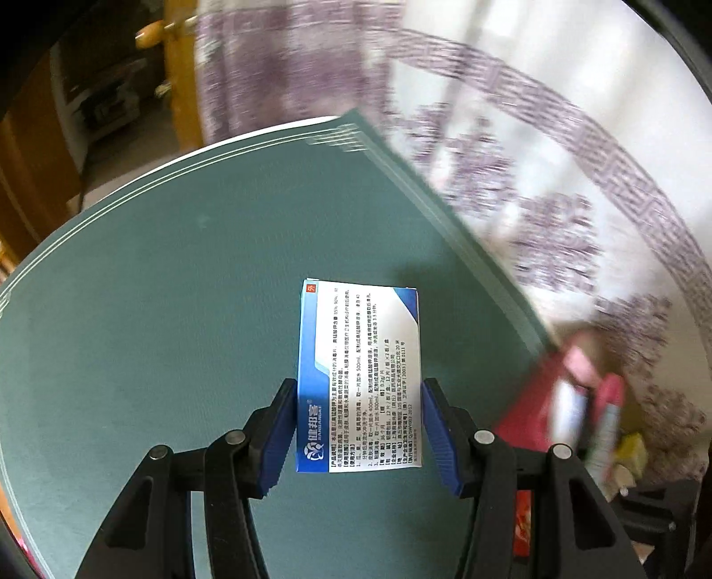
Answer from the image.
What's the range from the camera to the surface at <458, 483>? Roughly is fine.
6 centimetres
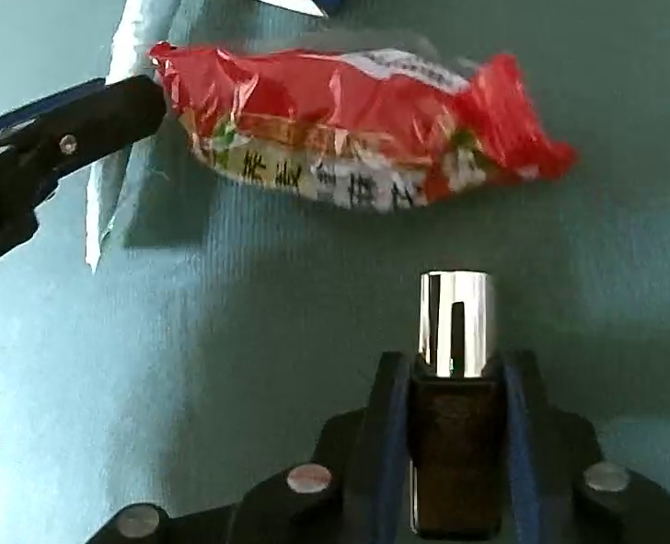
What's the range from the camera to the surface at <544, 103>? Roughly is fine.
13 centimetres
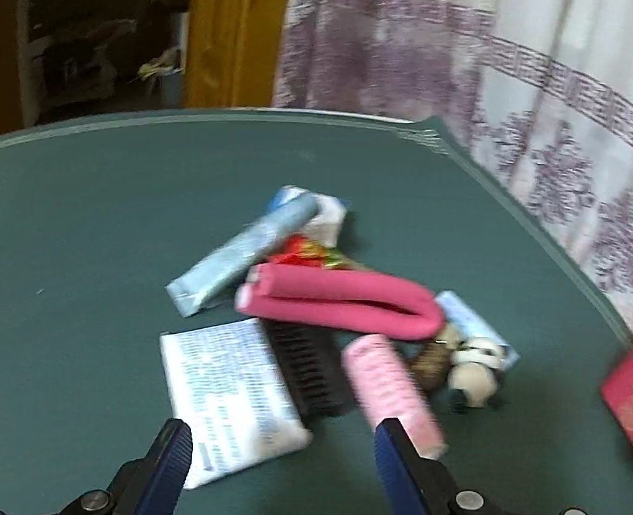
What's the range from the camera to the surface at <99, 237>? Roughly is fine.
27 centimetres
